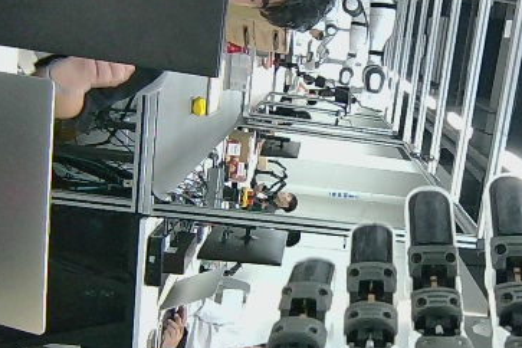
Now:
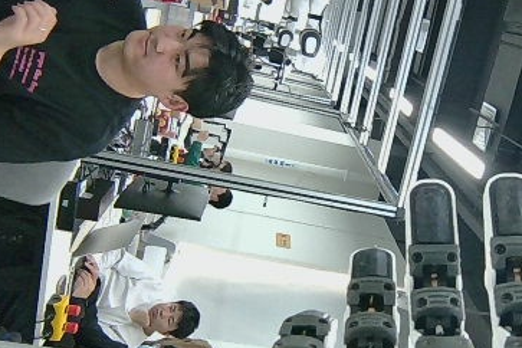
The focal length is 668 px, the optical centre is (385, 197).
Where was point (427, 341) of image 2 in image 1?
on the gripper
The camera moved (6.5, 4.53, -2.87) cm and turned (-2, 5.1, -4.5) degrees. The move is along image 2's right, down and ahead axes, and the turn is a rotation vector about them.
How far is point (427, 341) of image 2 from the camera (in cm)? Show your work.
Match in image 1: it moves with the camera, so can't triangulate
Depth by eye ~ 21.7 cm
